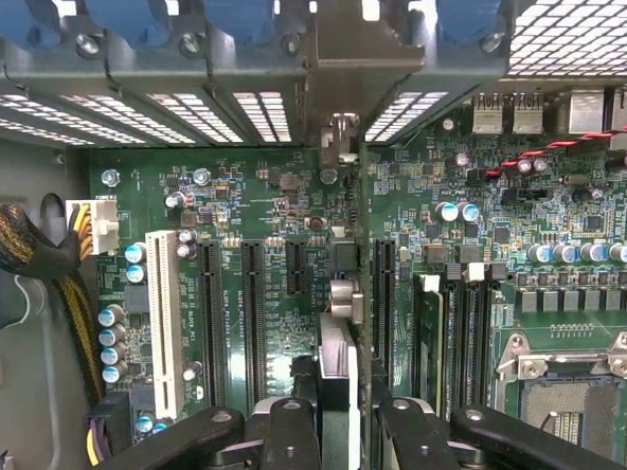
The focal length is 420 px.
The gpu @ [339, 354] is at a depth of 130 mm.
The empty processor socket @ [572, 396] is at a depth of 202 mm.
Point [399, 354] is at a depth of 201 mm.
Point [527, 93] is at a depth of 177 mm.
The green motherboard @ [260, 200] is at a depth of 196 mm.
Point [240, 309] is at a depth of 199 mm.
